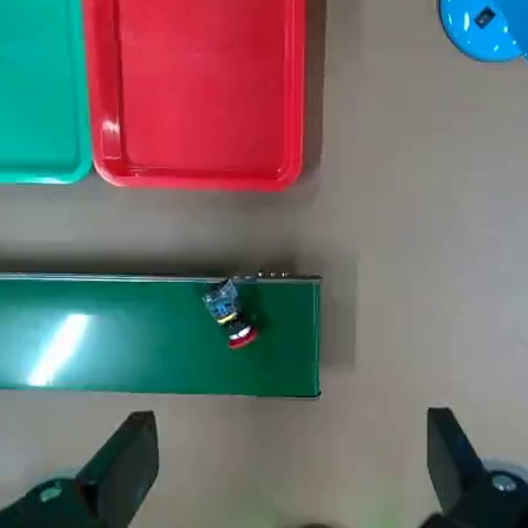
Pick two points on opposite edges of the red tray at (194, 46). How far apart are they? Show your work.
Physical size ≈ 26.0 cm
Edges: (89, 77), (303, 77)
Apparent size = 303 - 89 = 214 px
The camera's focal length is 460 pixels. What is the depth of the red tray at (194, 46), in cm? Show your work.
Distance = focal length * physical size / apparent size = 460 * 26.0 / 214 = 55.9 cm
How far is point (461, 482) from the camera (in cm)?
10.5
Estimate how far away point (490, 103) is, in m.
0.580
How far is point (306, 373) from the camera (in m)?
0.580
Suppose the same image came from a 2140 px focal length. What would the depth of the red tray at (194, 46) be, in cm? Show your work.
Distance = focal length * physical size / apparent size = 2140 * 26.0 / 214 = 260.0 cm
